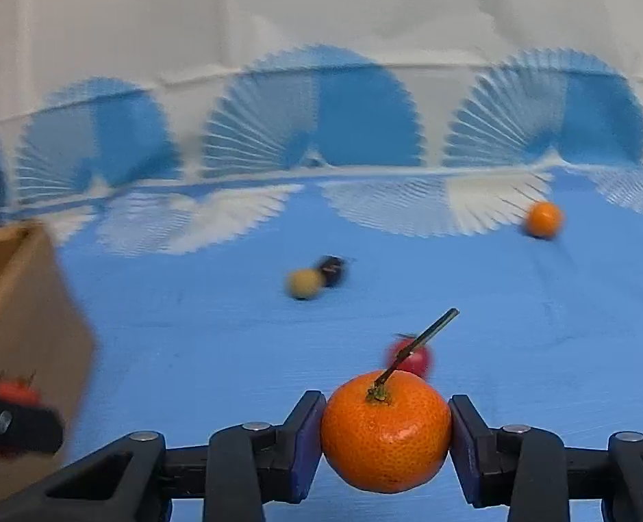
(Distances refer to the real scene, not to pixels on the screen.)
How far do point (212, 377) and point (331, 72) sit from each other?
380 millimetres

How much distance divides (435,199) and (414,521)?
374mm

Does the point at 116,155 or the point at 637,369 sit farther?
the point at 116,155

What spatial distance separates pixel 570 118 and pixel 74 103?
2.105ft

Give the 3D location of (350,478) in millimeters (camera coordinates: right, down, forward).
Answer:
(6, 55, 122)

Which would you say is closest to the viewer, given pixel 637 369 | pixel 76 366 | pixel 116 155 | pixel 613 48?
pixel 637 369

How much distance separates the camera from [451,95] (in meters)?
0.576

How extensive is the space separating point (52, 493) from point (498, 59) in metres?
0.611

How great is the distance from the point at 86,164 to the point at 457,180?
1.597 ft

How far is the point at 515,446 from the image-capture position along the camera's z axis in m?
0.093

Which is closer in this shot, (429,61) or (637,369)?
(637,369)

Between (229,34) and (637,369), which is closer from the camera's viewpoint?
(637,369)

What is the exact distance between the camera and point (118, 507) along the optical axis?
0.067 meters

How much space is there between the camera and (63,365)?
14.17 inches

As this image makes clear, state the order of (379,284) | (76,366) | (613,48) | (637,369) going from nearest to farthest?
(637,369), (76,366), (379,284), (613,48)

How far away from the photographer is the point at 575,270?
1.373ft

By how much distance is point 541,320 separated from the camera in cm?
37.7

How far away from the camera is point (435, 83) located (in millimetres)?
573

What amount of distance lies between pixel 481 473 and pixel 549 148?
22.87 inches

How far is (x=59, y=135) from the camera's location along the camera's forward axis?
0.628 metres

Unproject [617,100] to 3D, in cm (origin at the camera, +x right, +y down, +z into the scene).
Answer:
(36.0, -20.7, 54.0)

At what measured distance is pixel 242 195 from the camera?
61.3 cm

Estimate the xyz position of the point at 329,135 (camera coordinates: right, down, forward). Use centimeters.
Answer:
(0.8, -15.2, 60.8)
